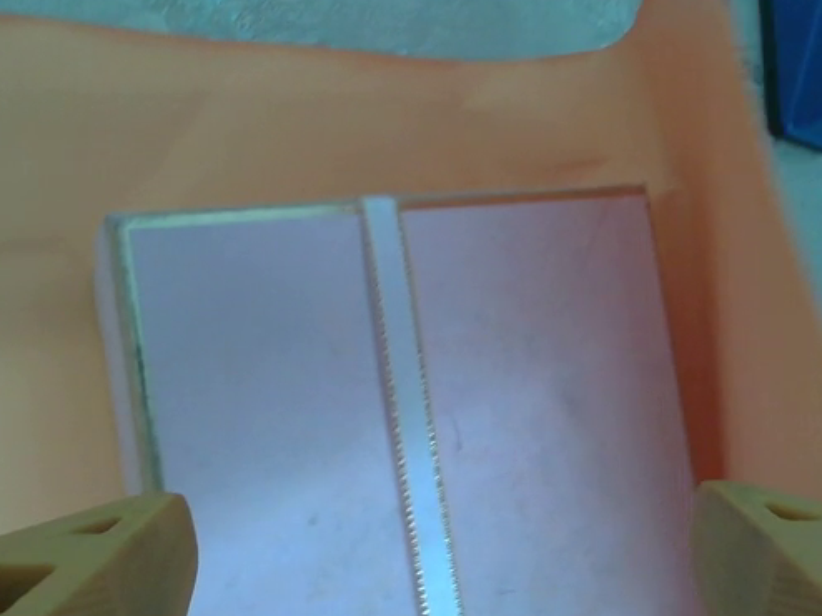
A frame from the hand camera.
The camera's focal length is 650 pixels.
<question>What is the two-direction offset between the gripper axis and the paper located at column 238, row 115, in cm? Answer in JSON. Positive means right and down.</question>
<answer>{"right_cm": -6.3, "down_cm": -2.8}</answer>
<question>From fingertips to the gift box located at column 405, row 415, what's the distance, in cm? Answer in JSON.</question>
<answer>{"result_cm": 5.3}</answer>
